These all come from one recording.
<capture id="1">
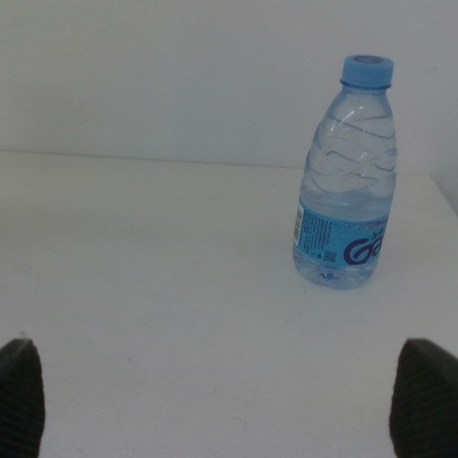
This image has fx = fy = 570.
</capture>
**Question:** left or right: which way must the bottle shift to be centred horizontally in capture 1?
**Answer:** left

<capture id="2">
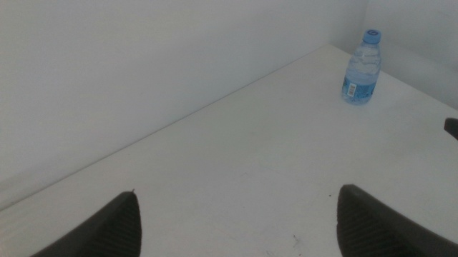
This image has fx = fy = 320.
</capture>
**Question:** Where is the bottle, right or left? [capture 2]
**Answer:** right

